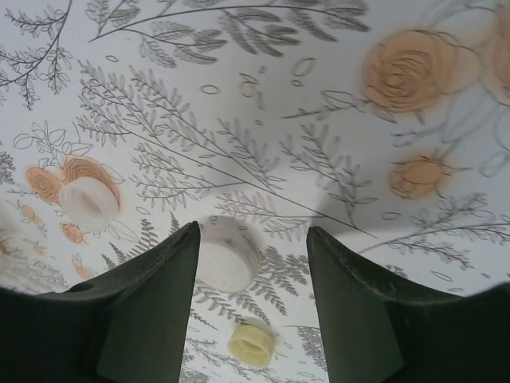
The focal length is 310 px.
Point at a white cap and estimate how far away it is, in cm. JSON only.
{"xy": [229, 255], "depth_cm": 17.7}
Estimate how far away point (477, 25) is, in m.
0.09
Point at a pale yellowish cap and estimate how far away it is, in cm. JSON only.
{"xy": [252, 343], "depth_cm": 21.1}
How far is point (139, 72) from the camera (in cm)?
13.5
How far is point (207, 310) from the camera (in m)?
0.22
